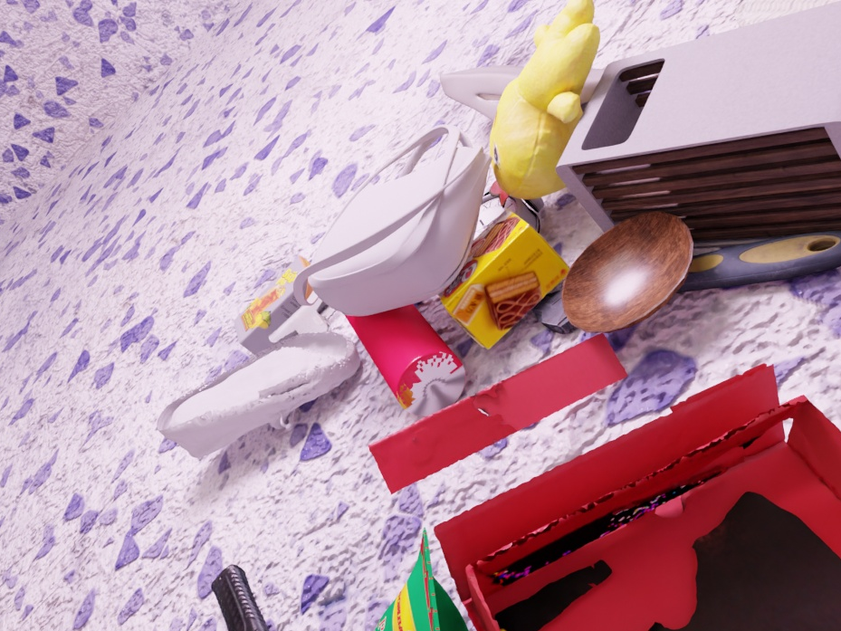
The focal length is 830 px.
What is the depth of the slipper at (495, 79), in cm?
91.0
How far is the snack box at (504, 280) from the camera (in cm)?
76.6
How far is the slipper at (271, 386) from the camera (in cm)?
92.5
